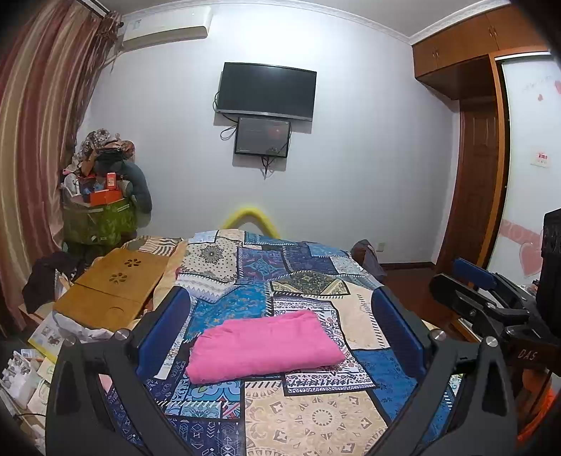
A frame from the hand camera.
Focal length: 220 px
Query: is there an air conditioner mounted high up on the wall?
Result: yes, upper left
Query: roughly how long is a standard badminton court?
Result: A standard badminton court is about 13.4 m long.
Query: Who's closer to the camera, the point at column 171, row 181 or the folded cloth at column 266, row 347?
Result: the folded cloth at column 266, row 347
Query: For the point at column 252, row 58 and the spot at column 113, row 292, how much farther from the camera is the first, in m?
Result: 0.81 metres
Query: Is the television at column 266, row 91 more remote from the camera than the spot at column 369, row 157?
Result: no
Query: i need the depth for the point at column 398, row 212
Measure in m.
Result: 1.93 metres
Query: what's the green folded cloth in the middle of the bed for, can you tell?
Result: The folded cloth in the middle of the bed is pink, not green, and its purpose isn't clear.
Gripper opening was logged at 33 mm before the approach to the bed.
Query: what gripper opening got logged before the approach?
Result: 33 mm
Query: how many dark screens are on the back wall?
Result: two
